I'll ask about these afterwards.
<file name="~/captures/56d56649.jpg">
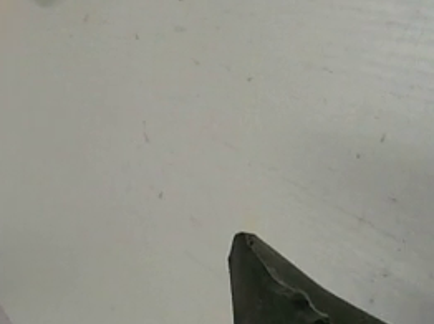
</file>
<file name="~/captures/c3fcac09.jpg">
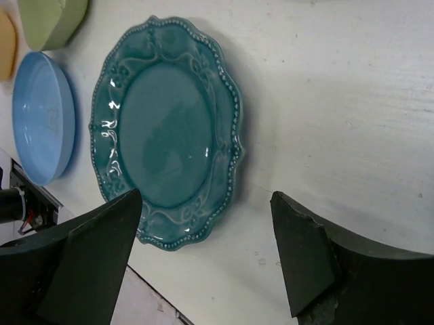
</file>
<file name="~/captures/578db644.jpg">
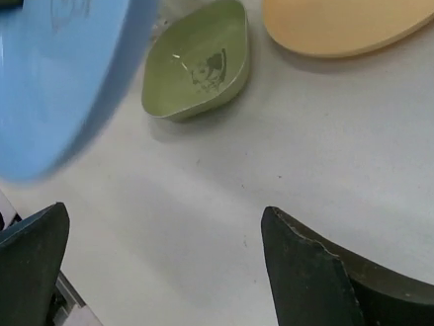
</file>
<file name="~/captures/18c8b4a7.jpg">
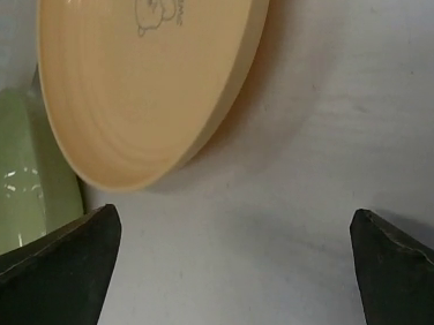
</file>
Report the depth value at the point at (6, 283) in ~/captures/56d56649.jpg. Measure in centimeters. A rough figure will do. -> 43 centimeters
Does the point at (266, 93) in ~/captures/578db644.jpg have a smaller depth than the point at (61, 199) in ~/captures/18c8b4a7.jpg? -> no
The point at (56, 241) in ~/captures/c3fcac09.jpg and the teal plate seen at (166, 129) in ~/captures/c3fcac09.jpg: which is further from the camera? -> the teal plate seen at (166, 129) in ~/captures/c3fcac09.jpg
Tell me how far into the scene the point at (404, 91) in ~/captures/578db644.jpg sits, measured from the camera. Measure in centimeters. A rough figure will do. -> 33 centimeters
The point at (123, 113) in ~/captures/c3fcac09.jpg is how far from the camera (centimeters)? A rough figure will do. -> 29 centimeters
